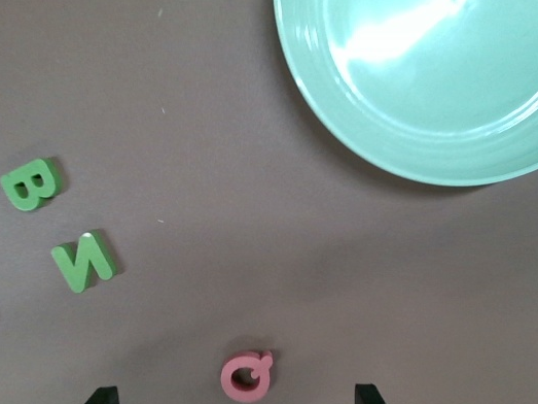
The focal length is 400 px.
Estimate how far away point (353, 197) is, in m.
0.24
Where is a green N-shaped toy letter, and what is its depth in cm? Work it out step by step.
Location: (93, 255)
Opposite edges: (62, 273), (107, 250)
Size in the image = sqrt((107 - 62)^2 + (273 - 250)^2) = 51 px
Actual size: about 3.2 cm
Distance = focal length * actual size / size in the image = 400 * 3.2 / 51 = 25.1 cm
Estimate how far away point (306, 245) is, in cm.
24.6
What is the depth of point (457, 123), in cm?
22.3
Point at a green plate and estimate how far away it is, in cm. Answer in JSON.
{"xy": [450, 91], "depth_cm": 22.1}
